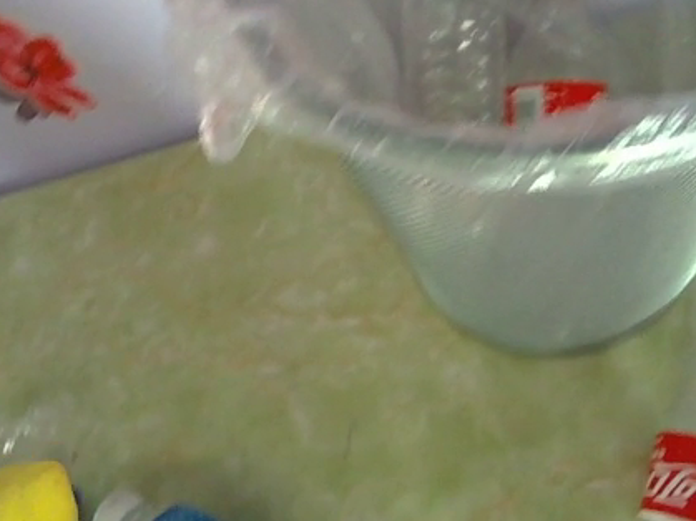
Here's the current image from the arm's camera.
Query: Tell me the sideways distance I'd have to cover to line up with the red label near [688, 460].
A. 0.162 metres to the left
B. 0.162 metres to the right
Result: B
Query: How much farther forward along the gripper's pointing direction is the red label near [688, 460] than the fingertips?
A. 0.192 metres
B. 0.124 metres
Result: A
